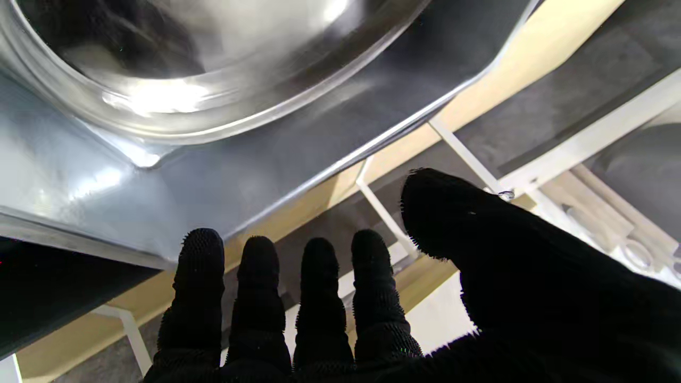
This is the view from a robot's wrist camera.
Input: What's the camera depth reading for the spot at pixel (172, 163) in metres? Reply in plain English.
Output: The range from the camera to the spot at pixel (172, 163) is 0.188 m.
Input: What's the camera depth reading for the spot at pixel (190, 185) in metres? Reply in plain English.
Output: The range from the camera to the spot at pixel (190, 185) is 0.182 m.
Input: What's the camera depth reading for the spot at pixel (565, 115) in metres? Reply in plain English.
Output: The range from the camera to the spot at pixel (565, 115) is 0.614 m.
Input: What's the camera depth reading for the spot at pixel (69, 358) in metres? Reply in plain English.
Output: The range from the camera to the spot at pixel (69, 358) is 0.360 m.
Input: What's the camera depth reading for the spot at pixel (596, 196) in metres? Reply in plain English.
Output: The range from the camera to the spot at pixel (596, 196) is 0.539 m.
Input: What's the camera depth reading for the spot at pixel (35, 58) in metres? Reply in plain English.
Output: The range from the camera to the spot at pixel (35, 58) is 0.106 m.
